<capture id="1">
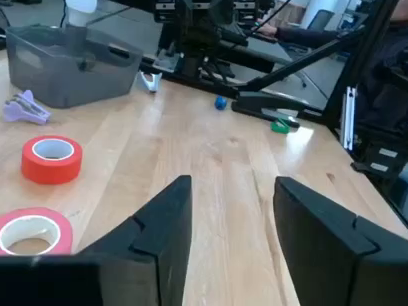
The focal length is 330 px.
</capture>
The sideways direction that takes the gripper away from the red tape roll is right.
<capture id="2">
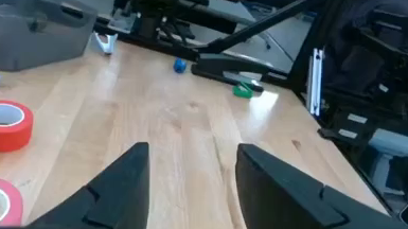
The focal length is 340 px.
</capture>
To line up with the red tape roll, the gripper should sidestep left.
